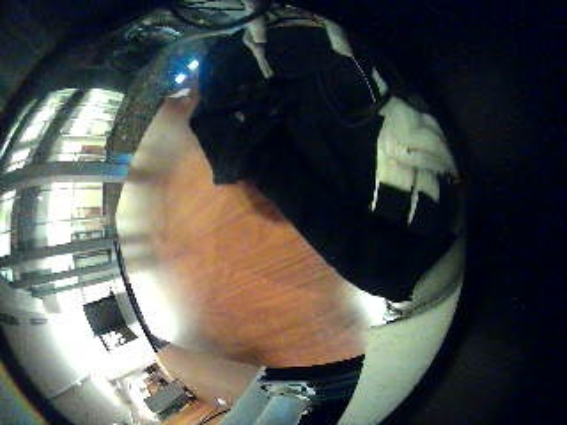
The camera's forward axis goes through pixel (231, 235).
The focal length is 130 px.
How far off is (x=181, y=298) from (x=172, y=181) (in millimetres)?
218

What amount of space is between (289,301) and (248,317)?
6.0 cm

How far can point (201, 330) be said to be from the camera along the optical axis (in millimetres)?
213

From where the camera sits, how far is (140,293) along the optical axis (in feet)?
1.31

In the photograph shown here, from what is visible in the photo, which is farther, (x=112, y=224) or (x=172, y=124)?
(x=112, y=224)

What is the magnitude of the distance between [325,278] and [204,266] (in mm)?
148

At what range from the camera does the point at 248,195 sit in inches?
5.34

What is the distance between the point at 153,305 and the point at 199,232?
328mm

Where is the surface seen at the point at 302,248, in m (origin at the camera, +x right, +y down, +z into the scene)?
(0.065, 0.012, 0.111)

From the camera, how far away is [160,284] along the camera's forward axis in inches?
11.02

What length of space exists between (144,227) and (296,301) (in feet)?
1.14

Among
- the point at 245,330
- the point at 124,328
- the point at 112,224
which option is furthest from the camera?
the point at 124,328

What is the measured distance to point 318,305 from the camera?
0.343ft

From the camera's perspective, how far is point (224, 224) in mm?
157

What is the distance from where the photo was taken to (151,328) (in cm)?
41.6

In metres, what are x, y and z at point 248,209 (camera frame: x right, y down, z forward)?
(0.019, -0.027, 0.137)

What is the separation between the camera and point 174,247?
224 mm

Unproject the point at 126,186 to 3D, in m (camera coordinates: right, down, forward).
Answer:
(-0.381, -0.181, 0.391)

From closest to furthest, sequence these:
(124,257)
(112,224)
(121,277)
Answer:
(124,257), (121,277), (112,224)

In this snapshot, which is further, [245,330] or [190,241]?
[190,241]

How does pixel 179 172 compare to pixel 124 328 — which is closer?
pixel 179 172

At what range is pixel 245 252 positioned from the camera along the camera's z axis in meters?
0.14

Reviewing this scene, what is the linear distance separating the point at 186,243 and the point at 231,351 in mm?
196
